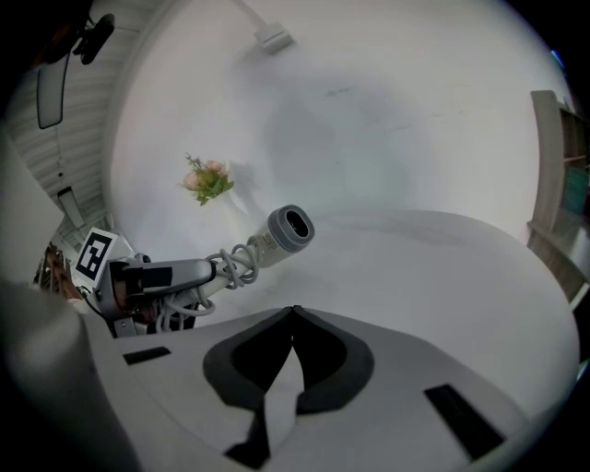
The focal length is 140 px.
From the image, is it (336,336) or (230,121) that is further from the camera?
(230,121)

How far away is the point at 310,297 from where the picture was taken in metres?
0.19

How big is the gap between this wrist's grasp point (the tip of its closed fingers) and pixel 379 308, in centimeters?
10.6

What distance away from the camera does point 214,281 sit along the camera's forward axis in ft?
0.49

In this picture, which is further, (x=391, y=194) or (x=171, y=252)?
(x=171, y=252)

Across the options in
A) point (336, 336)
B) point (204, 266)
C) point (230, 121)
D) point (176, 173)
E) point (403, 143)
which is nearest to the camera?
point (336, 336)

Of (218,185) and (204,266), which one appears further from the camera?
(218,185)

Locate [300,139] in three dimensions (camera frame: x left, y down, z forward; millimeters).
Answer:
(-21, -287, 354)

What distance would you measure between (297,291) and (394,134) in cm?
45.3

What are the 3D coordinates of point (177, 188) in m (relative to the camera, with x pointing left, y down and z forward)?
(0.595, -0.260, 0.577)

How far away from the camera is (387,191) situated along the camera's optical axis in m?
0.36

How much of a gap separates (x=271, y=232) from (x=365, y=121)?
389 millimetres

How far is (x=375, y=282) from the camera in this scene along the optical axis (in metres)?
0.16

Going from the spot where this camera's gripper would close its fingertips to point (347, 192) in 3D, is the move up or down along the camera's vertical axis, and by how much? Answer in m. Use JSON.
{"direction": "up", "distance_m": 0.195}

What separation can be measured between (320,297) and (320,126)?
0.42 m

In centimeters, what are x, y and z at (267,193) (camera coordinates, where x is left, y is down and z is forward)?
(8.8, -16.0, 47.2)

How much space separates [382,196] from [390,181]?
0.05 meters

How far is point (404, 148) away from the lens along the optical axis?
282 millimetres

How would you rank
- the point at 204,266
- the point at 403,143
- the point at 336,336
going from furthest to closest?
the point at 403,143
the point at 204,266
the point at 336,336

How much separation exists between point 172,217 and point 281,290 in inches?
35.20

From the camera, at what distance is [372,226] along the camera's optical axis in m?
0.26

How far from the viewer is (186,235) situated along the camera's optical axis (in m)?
0.74

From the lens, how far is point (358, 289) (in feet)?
0.53

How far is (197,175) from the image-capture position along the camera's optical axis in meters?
0.31

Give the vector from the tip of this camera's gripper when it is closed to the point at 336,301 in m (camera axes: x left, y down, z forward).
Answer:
(-0.061, 0.026, 0.056)

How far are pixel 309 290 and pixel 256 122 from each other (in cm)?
48.3

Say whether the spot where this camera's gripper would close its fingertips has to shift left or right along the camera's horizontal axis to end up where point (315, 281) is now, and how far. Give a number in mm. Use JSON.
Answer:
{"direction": "right", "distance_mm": 42}
